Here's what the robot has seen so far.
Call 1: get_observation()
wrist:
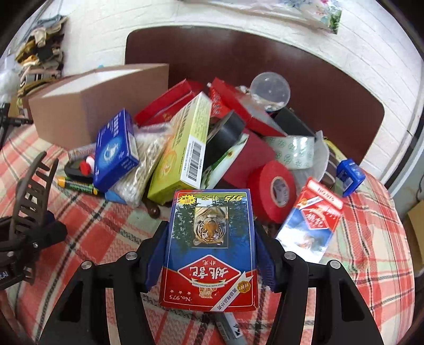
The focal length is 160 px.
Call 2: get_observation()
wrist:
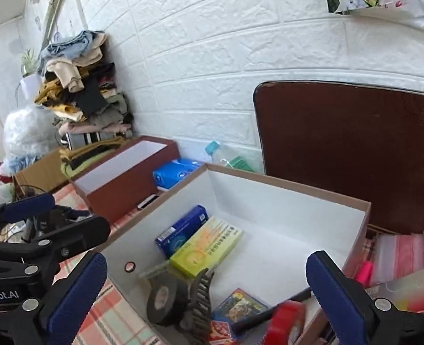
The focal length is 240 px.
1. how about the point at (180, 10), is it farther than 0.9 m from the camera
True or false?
False
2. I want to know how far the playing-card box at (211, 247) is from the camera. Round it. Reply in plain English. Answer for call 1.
The camera is 0.10 m from the playing-card box at (211, 247).
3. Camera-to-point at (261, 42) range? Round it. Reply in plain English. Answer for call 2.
It's about 0.34 m away.
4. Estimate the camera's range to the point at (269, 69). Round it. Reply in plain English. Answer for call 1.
Close to 0.32 m.
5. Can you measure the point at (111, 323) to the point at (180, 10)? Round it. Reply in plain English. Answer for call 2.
The distance is about 0.59 m.
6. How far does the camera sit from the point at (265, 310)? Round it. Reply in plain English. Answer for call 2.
I'd say 0.27 m.
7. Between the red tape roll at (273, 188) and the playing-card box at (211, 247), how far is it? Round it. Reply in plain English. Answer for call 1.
It comes to 0.11 m.
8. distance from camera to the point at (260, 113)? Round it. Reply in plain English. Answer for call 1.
Roughly 0.24 m.
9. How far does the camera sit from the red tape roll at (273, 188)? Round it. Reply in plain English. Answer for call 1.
Maybe 0.17 m.
